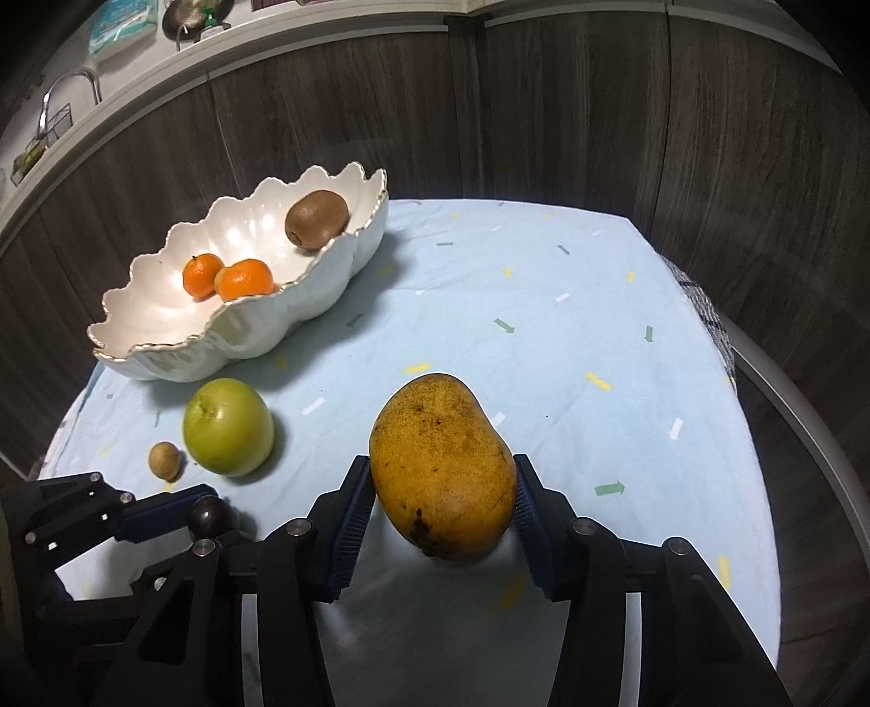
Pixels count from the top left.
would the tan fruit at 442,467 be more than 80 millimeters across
No.

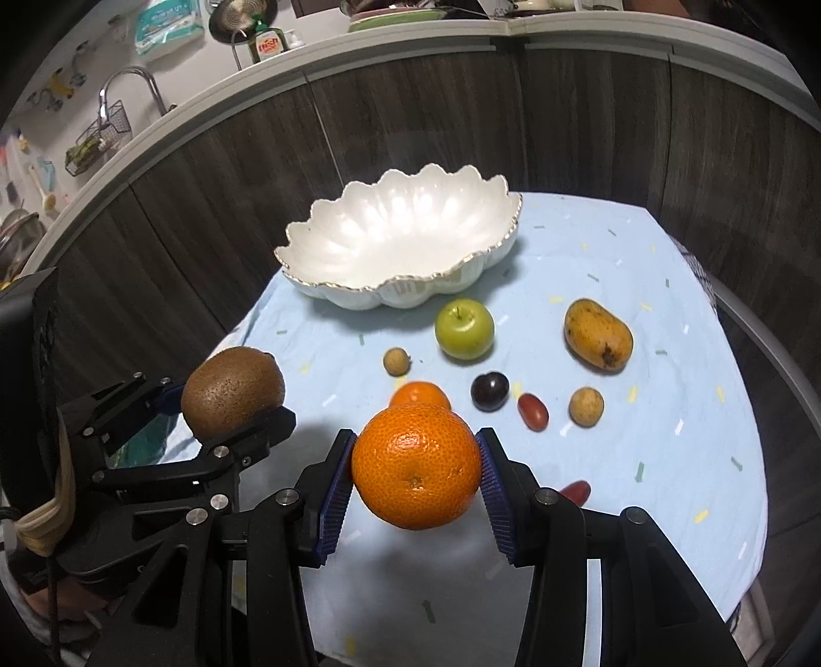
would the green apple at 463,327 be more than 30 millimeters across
Yes.

